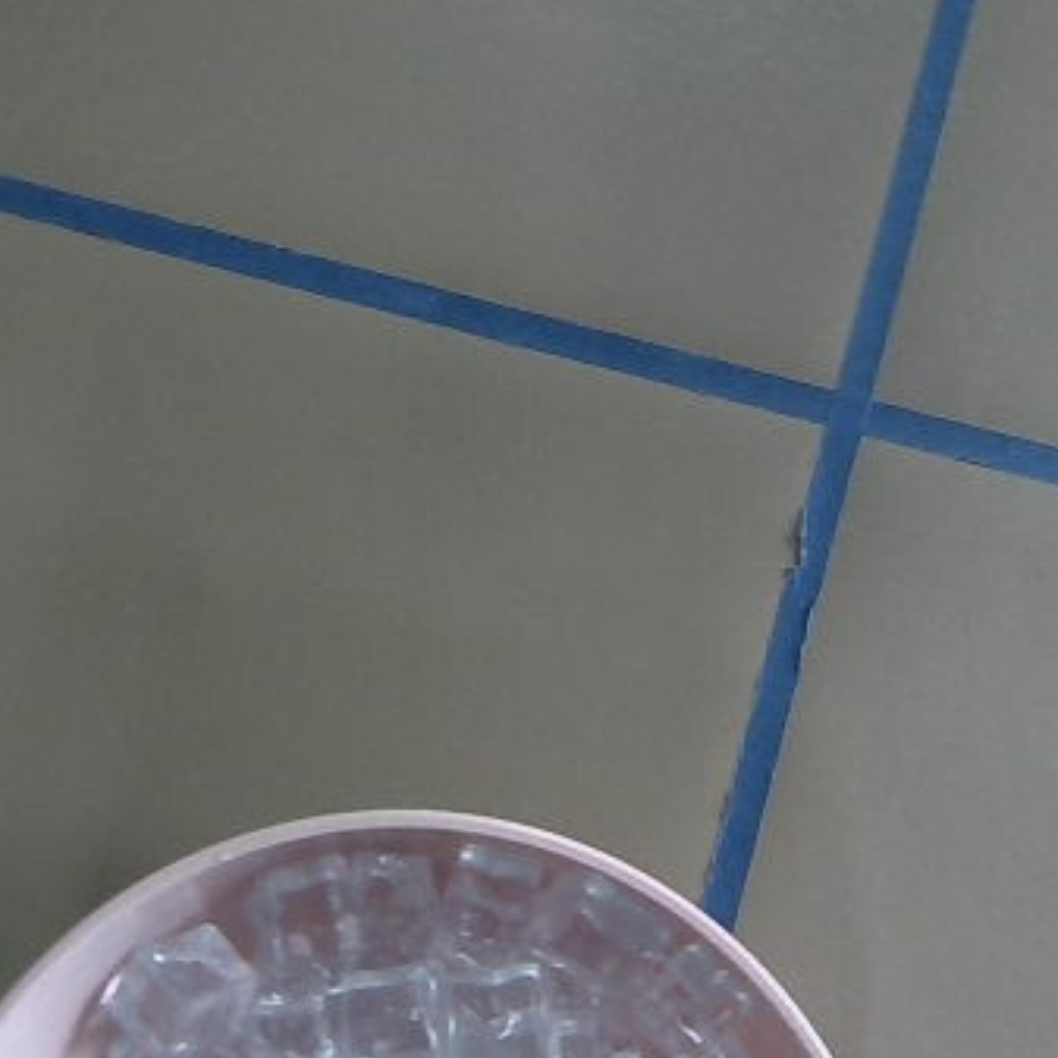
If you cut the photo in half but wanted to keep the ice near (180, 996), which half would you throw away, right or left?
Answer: right
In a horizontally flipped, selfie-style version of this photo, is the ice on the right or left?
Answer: right
